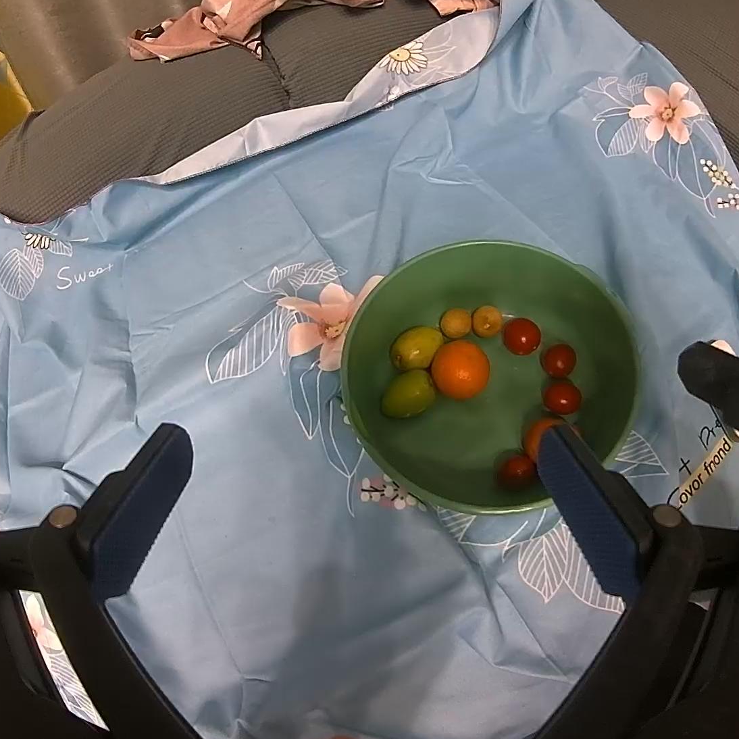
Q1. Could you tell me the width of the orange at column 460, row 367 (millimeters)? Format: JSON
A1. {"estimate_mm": 46}

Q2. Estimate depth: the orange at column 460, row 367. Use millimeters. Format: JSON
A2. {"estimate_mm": 303}

